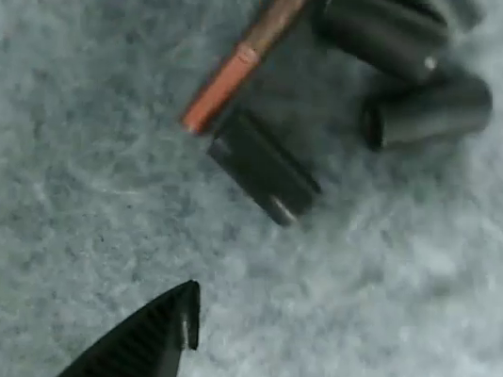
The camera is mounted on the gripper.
Side to side, the width of the black sleeve at pixel (264, 168) is about 0.7 inches.
The estimated length of the black sleeve at pixel (264, 168) is 1.4 inches.
Looking through the camera, the copper bolt at pixel (245, 55) is about 4.9 inches away.
